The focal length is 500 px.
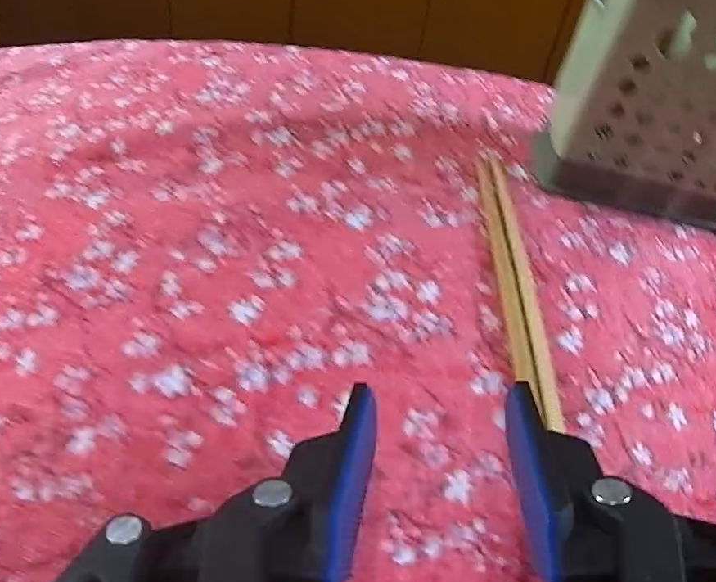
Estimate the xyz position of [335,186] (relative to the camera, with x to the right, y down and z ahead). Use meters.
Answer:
(-0.012, -0.050, 0.241)

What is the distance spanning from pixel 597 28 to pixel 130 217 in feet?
0.774

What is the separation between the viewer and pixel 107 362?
170 mm

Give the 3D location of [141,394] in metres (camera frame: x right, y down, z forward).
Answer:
(-0.077, 0.036, 0.164)

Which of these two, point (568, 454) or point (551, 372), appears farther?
point (551, 372)

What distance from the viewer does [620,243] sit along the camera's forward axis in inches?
9.17

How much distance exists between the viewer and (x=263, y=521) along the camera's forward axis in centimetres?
7.7

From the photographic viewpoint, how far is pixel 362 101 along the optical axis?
0.289 metres

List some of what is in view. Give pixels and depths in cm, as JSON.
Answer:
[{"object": "grey perforated utensil holder", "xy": [682, 110], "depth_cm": 19.9}, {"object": "red floral cloth", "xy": [118, 275], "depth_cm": 19.4}]

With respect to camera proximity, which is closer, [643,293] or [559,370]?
[559,370]

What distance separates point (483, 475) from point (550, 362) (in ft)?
0.175

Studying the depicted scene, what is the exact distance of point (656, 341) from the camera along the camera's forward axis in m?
0.195

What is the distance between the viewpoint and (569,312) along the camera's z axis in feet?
0.669

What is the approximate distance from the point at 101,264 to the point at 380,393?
0.129 meters

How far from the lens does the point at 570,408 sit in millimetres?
173

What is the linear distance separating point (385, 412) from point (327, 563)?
0.324 feet

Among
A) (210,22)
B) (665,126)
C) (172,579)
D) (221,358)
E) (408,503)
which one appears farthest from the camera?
(210,22)

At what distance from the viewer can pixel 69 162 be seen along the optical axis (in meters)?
0.235
